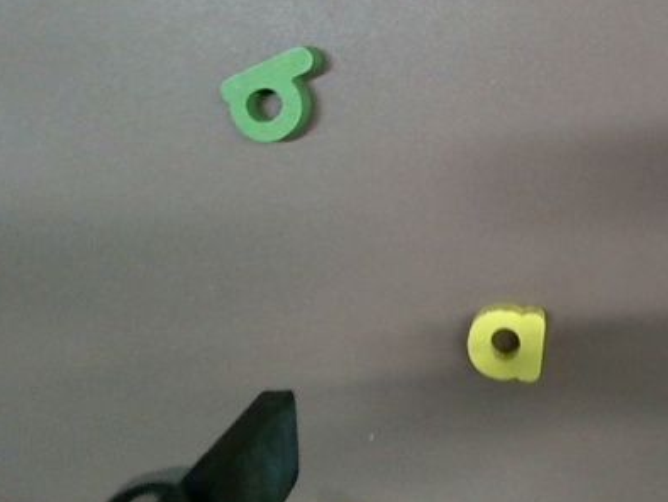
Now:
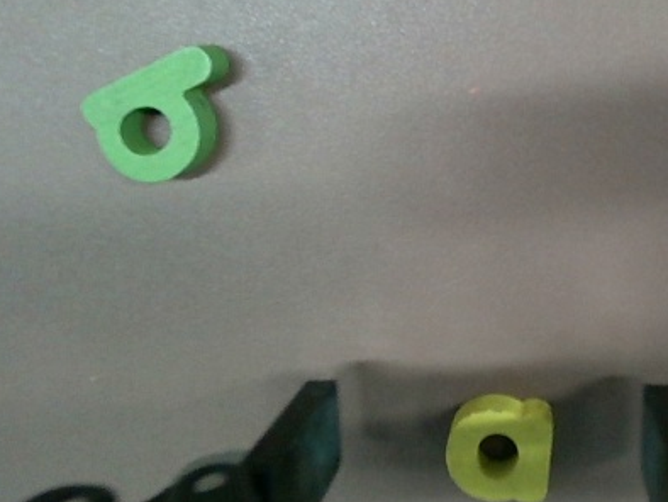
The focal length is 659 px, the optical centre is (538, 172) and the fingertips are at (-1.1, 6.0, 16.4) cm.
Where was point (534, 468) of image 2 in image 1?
[531, 355]
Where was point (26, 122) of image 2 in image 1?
[177, 99]
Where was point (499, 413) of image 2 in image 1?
[506, 313]
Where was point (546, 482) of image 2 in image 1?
[540, 365]
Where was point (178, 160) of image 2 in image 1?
[285, 126]
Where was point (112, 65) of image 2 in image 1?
[239, 58]
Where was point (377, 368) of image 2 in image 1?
[419, 280]
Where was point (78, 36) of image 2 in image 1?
[216, 38]
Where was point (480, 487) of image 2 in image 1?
[491, 368]
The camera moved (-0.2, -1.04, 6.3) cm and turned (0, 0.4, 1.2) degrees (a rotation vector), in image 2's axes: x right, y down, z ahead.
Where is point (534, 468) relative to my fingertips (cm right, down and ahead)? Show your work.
In image 1: (531, 355)
Lens distortion: small
Without the rotation = (531, 355) rotated by (0, -0.4, -1.2) degrees = (530, 355)
Shift in y = 355 − 468 = -113 px
Pixels from centre = 355 − 172 = 183 px
Depth = (focal length × move down − pixels from centre × move ahead) / shift = (659 × (-1.04) − 183 × 6.3) / (-113) = (-685.36 − 1152.9) / (-113) = -1838.26 / (-113) = 16.3 cm
Right of the camera = (x − centre x) × depth / focal length = (534 − 538) × 16.3 / 659 = -0.1 cm
Down from the camera = (y − centre y) × depth / focal length = (468 − 172) × 16.3 / 659 = 7.3 cm
Offset = (right, down, depth) − fingertips = (-0.1, 7.3, 16.3) − (-1.1, 6.0, 16.4) = (1.0, 1.3, -0.1) cm
Is that point where the fingertips would close? maybe
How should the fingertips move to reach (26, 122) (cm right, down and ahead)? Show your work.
In image 1: (177, 99)
Lens distortion: small
Without the rotation = (177, 99) rotated by (0, -0.4, -1.2) degrees = (170, 106)
Shift in x = 170 − 26 = 144 px
Pixels from centre = 170 − 538 = -368 px
Depth = (focal length × move right − pixels from centre × move ahead) / shift = (659 × (-0.2) − (-368) × 6.3) / 144 = (-131.8 − (-2318.4)) / 144 = 2186.6 / 144 = 15.2 cm
Right of the camera ≈ -12.0 cm
Down from the camera ≈ -1.2 cm
Offset = (right, down, depth) − fingertips = (-12.0, -1.2, 15.2) − (-1.1, 6.0, 16.4) = (-10.9, -7.2, -1.2) cm
Is that point where the fingertips would close? no
